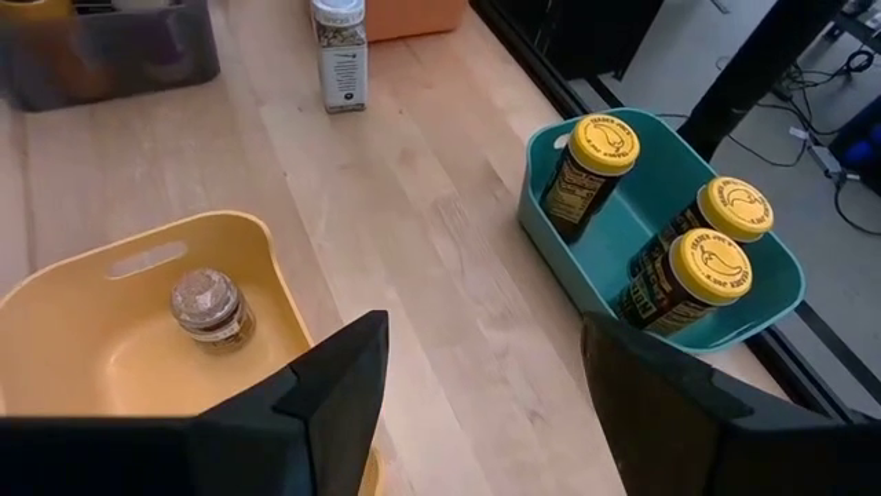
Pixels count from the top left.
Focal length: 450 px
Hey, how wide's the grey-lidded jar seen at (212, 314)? Around 4cm
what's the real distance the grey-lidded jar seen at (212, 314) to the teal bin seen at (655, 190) Around 37cm
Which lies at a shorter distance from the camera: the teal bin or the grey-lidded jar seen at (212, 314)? The grey-lidded jar
